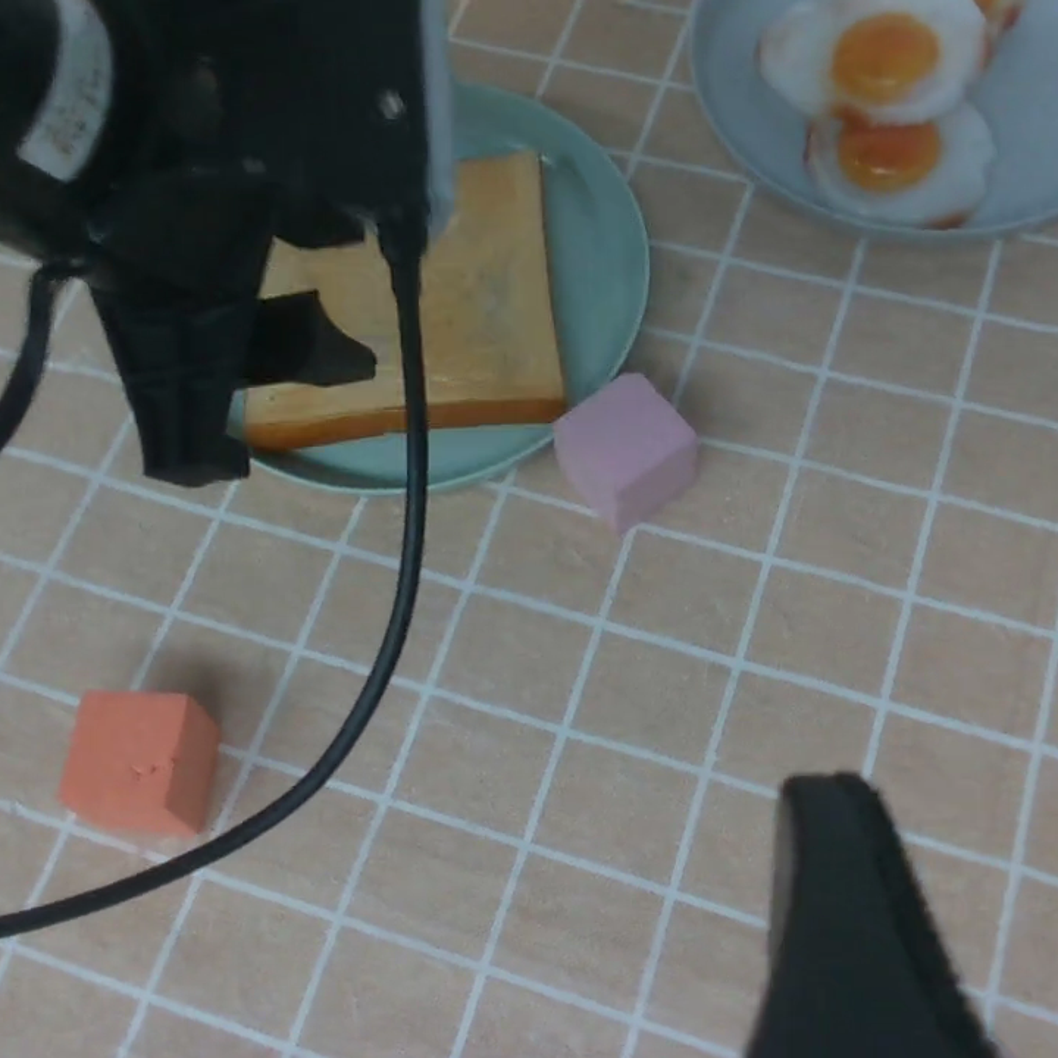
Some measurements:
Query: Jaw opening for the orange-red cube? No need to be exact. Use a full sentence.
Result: The real width of the orange-red cube is roughly 5 cm.
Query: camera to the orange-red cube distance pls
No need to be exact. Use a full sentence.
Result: The depth at the orange-red cube is 41 cm.
